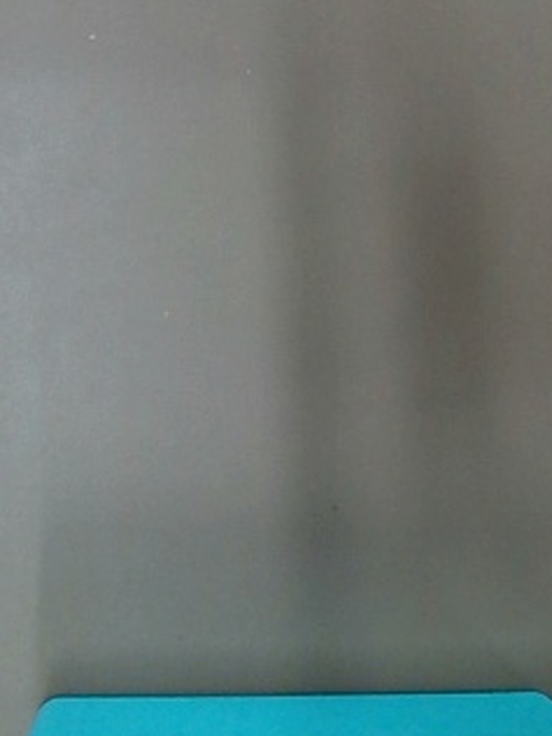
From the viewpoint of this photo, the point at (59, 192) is 19.7 inches away.
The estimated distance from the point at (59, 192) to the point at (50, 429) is 5.3 inches.
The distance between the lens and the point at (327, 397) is 21.2 inches.
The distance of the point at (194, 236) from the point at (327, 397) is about 4.8 inches.
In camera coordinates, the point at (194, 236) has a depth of 20.3 inches.
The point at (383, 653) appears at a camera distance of 22.0 inches.
